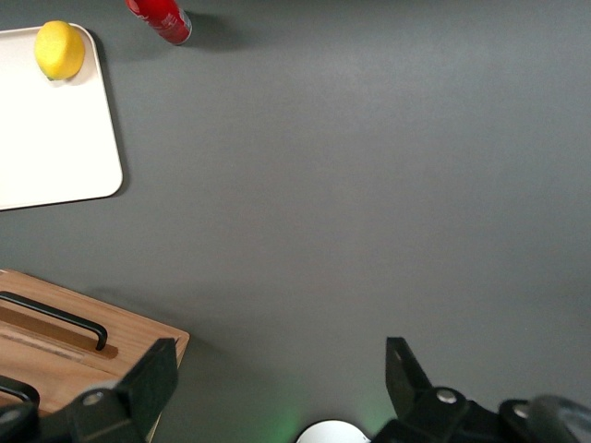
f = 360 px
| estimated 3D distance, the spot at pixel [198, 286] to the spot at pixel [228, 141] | 10 inches |
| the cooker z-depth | Not in this picture |
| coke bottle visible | Yes |
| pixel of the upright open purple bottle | Not in this picture |
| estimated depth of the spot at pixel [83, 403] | 4 inches |
